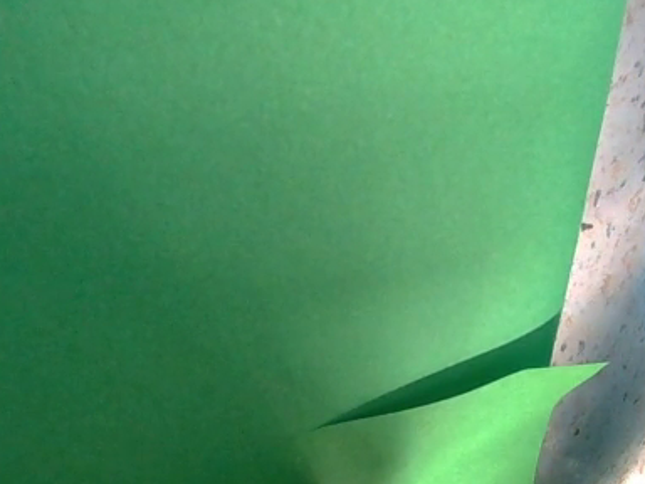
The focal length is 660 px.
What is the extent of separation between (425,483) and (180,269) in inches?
2.40

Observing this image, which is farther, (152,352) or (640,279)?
(640,279)

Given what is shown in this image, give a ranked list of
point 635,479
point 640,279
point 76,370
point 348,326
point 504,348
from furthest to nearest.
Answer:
point 635,479 > point 640,279 > point 504,348 > point 348,326 > point 76,370

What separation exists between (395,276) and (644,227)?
7.5 cm

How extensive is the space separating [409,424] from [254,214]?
1.74 inches

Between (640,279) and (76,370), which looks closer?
(76,370)

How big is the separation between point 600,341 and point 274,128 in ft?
0.327

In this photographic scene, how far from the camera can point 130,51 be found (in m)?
0.055

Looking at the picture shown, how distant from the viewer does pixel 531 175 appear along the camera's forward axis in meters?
0.096

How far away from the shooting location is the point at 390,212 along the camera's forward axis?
79 millimetres

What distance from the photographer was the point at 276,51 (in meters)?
0.063

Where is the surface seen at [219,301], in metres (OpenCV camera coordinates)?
(-0.010, 0.006, 0.067)

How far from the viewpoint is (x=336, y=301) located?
0.078 m

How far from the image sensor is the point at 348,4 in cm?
6.7

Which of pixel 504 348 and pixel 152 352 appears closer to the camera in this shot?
pixel 152 352

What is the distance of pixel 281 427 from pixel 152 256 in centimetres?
2.9

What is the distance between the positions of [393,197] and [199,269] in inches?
1.02

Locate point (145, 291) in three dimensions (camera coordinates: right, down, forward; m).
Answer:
(-0.016, 0.005, 0.062)

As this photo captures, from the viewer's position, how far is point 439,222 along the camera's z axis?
85mm

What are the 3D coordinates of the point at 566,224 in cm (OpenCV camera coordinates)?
(4.1, -0.3, 10.7)

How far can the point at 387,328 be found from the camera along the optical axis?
0.085 metres

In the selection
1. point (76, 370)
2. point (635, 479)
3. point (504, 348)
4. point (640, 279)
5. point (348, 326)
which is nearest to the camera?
point (76, 370)

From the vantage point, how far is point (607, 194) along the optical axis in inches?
4.57
